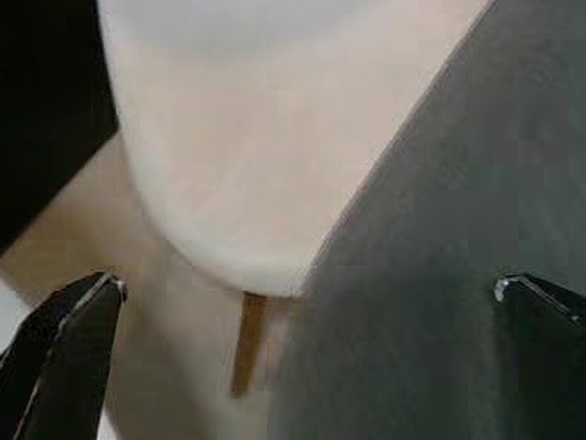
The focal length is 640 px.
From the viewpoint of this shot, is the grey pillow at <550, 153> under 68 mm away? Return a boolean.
false

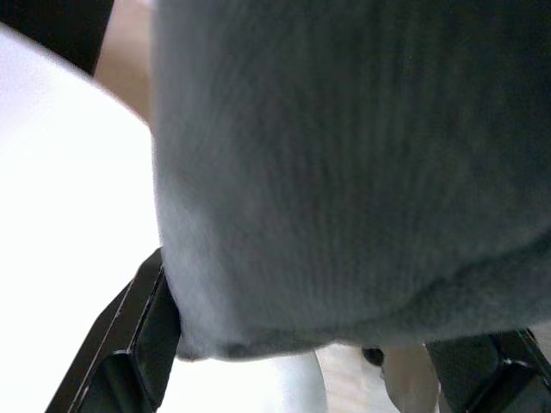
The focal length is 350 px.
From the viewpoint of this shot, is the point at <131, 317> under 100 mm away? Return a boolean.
true

